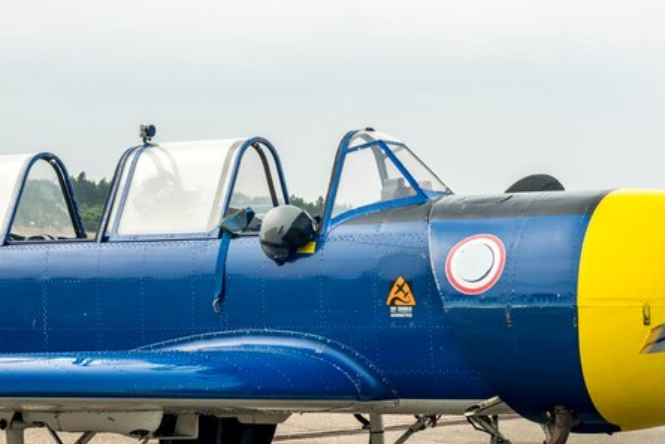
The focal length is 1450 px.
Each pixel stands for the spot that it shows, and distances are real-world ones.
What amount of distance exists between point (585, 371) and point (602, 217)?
0.81 meters

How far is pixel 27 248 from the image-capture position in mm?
9279

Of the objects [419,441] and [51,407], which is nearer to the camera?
[51,407]

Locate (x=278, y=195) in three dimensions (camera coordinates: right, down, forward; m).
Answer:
(-0.36, -0.18, 9.69)

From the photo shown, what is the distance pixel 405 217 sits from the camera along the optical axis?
819 centimetres

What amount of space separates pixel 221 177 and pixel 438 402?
2.05m

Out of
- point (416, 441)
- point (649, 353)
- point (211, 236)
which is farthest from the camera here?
point (416, 441)

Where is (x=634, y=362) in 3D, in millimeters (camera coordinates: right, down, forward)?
(1545, 719, 7370)

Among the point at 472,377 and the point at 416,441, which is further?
the point at 416,441

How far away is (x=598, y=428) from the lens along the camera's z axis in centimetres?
787

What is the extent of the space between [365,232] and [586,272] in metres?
1.38

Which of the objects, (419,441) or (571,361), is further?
(419,441)

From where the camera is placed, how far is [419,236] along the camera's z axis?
8.03 meters

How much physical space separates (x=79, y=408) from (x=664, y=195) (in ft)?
11.6

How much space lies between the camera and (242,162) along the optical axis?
9.22 metres

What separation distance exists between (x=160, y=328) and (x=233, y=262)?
0.65 m

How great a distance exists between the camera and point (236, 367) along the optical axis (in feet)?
26.4

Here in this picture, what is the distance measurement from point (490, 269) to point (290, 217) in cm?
123

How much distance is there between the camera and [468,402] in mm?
7926

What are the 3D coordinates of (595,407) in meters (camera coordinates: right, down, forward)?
(1.38, 0.97, 7.56)

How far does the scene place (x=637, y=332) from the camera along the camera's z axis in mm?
7332

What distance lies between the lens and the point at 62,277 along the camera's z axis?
9014 mm

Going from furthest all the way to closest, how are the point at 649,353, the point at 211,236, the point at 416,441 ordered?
the point at 416,441, the point at 211,236, the point at 649,353
